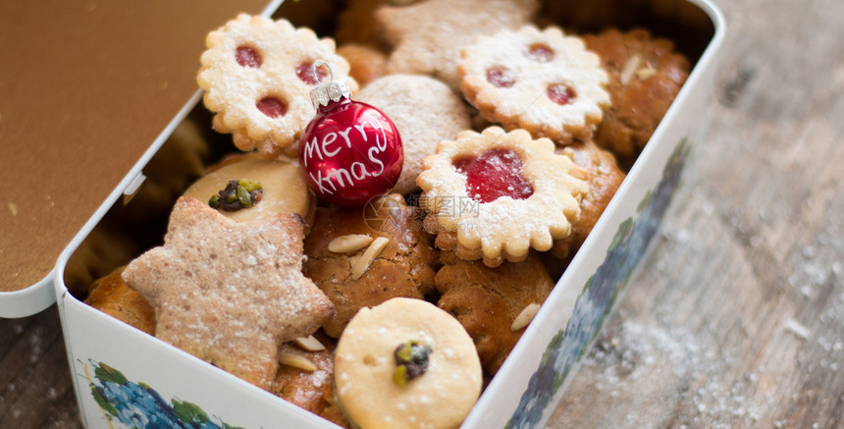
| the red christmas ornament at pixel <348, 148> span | 4 centimeters. |
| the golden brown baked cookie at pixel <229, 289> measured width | 5 centimeters. |
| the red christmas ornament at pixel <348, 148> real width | 3 centimeters. |
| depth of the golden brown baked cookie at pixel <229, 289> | 37 centimeters. |
